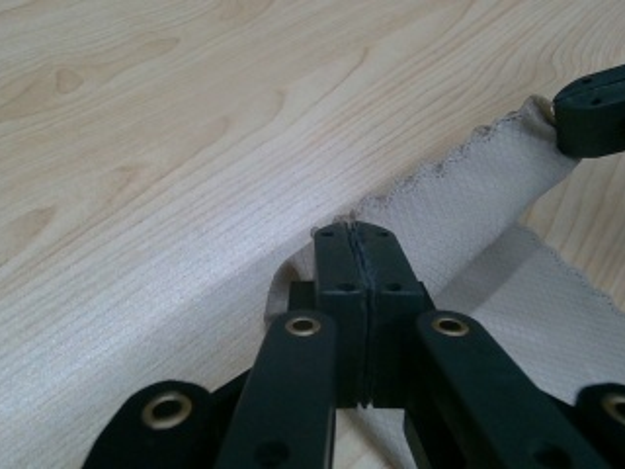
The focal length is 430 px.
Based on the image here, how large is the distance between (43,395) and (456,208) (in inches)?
5.72

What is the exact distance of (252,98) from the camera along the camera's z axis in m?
0.21

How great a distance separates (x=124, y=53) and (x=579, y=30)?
0.980ft

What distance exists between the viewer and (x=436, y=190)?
14.4cm

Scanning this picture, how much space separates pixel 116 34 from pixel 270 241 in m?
0.14

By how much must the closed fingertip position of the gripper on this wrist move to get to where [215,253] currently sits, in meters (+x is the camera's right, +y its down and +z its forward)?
(-0.046, 0.000, 0.051)

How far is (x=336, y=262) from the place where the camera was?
0.298 feet

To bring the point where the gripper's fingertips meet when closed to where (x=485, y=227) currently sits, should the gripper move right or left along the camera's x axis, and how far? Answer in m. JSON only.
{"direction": "right", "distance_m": 0.052}

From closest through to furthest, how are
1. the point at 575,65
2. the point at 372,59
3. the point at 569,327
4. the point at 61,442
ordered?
the point at 61,442
the point at 569,327
the point at 372,59
the point at 575,65

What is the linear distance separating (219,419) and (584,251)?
0.20 metres

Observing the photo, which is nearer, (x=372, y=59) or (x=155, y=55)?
(x=155, y=55)

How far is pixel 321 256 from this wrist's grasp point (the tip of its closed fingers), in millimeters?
22

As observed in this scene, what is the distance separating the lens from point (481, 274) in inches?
7.21

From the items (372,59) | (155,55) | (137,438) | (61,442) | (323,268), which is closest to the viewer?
(137,438)

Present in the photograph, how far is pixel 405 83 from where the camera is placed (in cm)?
23.4

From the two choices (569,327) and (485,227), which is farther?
(569,327)

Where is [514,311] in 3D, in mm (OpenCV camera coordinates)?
(85, 32, 178)

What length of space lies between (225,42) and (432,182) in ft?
0.47

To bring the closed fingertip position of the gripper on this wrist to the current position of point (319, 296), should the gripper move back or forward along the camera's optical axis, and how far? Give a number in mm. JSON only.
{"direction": "back", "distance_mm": 32}

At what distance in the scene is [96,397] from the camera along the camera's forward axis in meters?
0.13

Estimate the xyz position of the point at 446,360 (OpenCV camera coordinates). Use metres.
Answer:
(0.020, 0.019, 0.062)

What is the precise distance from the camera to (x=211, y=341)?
0.15m

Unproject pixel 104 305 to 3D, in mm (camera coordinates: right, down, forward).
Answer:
(-73, 25, 147)

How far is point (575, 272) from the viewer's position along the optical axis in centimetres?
19.2

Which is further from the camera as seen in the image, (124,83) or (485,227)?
(124,83)

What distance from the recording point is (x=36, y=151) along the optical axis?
0.562 feet

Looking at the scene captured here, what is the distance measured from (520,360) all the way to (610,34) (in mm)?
268
